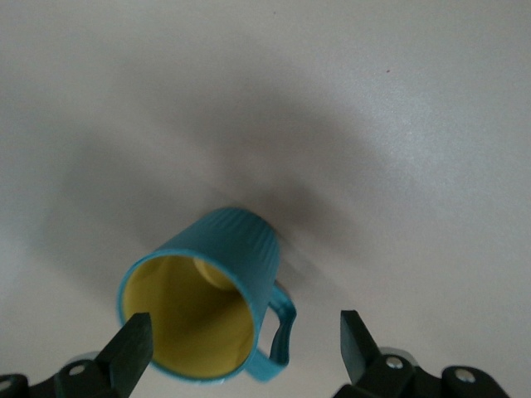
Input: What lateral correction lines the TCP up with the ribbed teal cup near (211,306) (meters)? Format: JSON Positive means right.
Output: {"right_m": -0.031}
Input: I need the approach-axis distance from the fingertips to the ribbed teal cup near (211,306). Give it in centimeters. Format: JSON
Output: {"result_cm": 7.8}
